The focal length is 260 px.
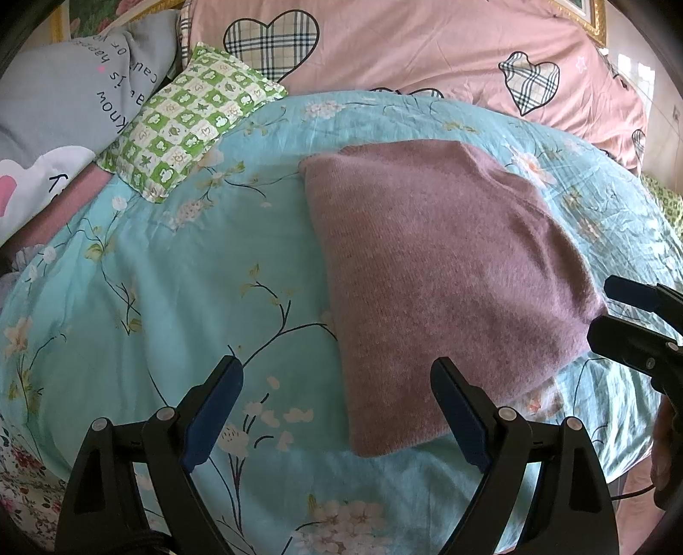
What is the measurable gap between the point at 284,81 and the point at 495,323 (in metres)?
0.601

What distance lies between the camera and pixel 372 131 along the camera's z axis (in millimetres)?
383

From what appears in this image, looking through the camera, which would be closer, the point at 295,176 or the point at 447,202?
the point at 447,202

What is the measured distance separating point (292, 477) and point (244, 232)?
231 mm

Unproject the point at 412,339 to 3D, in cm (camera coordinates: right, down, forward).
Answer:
(3.9, 3.4, 14.0)

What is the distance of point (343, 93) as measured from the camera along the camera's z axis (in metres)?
0.460

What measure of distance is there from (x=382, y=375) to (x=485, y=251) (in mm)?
109

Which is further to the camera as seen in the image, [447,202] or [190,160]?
[190,160]

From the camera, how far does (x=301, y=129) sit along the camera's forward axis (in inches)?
15.57

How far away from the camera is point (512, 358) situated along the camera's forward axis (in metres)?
0.133

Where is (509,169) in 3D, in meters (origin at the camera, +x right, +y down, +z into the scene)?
(0.277, -0.181, 0.348)

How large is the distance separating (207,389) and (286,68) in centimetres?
60.8

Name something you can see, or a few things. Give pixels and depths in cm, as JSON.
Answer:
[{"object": "mauve knitted garment", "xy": [440, 272], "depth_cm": 15.3}, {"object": "green checked small pillow", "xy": [191, 119], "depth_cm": 35.8}, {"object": "turquoise flowered bedspread", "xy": [170, 298], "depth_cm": 21.1}]

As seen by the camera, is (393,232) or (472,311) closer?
(472,311)

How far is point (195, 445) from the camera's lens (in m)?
0.059

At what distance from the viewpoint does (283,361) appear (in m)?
0.174

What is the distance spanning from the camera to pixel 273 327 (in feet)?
0.630

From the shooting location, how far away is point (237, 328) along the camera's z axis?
0.191 metres
